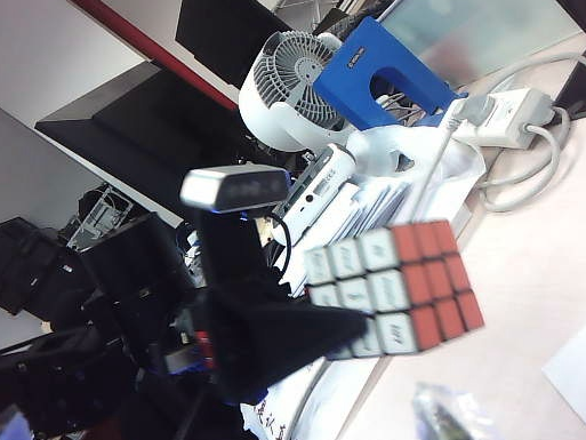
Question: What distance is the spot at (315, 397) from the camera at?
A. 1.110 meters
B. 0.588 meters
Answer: B.

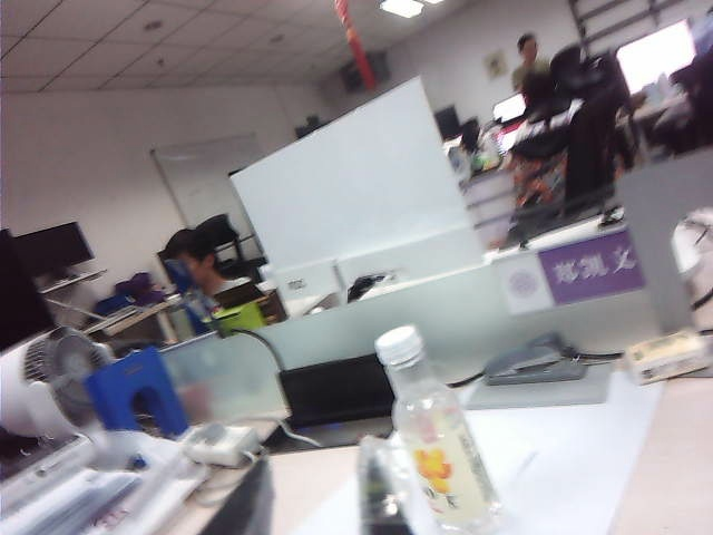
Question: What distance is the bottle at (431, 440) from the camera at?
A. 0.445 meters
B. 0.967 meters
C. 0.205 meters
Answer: A.

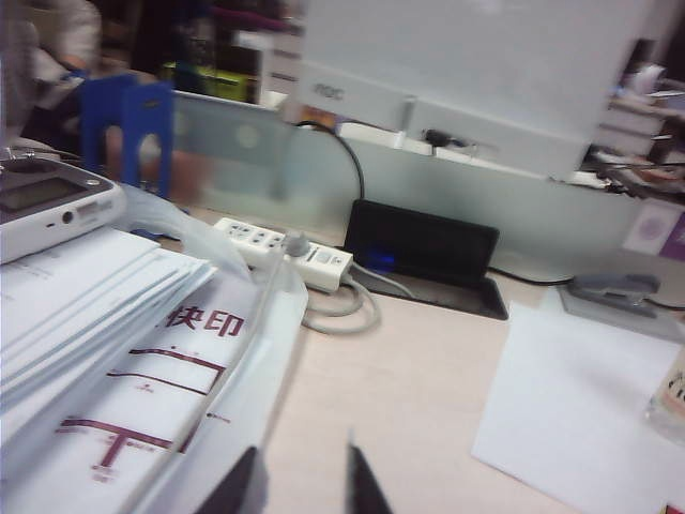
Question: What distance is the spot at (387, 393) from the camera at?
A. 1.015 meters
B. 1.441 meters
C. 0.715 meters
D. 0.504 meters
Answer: D.

